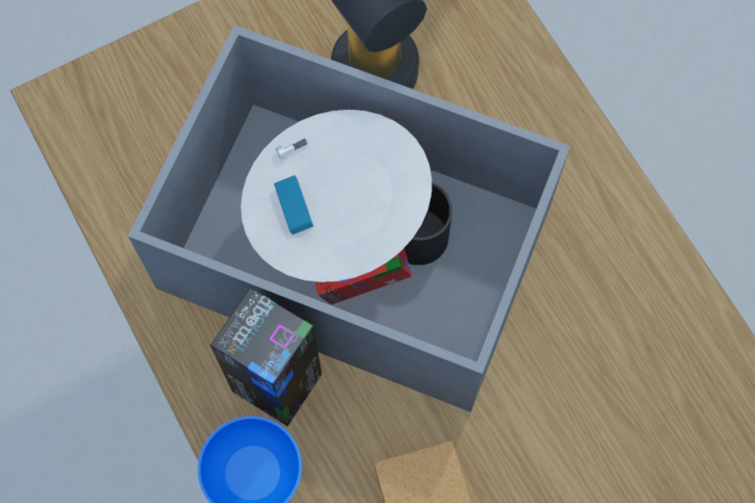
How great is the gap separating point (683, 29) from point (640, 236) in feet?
3.864

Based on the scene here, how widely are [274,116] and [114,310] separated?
36.60 inches

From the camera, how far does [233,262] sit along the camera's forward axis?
4.750ft

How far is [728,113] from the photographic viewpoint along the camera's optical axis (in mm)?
2455

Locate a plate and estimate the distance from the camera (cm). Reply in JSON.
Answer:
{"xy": [342, 194], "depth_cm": 134.2}

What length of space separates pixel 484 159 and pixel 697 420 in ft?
1.203

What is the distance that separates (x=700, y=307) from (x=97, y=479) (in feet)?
3.964

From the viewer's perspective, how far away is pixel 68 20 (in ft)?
8.298

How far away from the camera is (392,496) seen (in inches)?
52.34

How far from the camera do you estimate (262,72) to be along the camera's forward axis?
4.668 ft

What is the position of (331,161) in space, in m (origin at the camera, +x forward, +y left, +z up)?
(1.363, 0.049, 0.096)

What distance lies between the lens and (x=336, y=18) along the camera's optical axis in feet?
5.111

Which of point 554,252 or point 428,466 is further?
point 554,252

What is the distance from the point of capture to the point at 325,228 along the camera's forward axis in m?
1.328

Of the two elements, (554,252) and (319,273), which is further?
(554,252)

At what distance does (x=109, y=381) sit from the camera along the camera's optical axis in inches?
89.77

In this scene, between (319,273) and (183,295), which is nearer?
(319,273)

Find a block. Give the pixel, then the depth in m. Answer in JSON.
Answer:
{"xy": [293, 204], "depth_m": 1.329}

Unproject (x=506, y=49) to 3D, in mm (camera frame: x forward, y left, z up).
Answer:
(1543, -156, 245)
